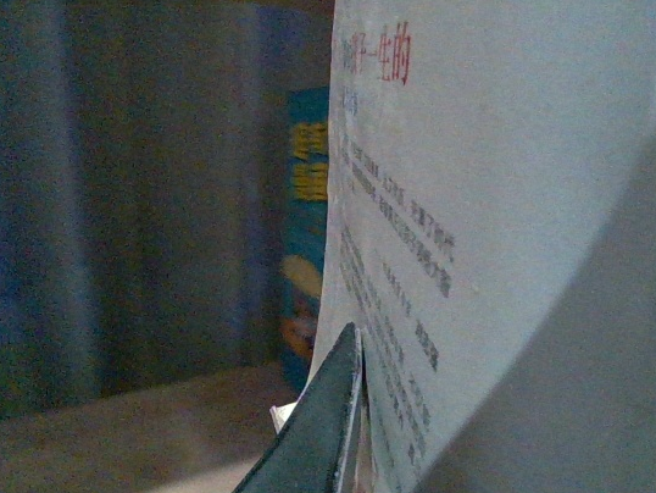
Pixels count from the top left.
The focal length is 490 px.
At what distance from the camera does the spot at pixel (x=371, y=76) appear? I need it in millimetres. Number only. 92
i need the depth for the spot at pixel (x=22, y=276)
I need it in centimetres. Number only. 42.6
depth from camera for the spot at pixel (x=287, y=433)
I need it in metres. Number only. 0.070
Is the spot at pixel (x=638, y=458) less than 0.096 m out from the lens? Yes.
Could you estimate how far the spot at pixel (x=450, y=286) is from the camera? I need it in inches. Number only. 2.4
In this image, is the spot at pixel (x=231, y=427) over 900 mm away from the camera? No.
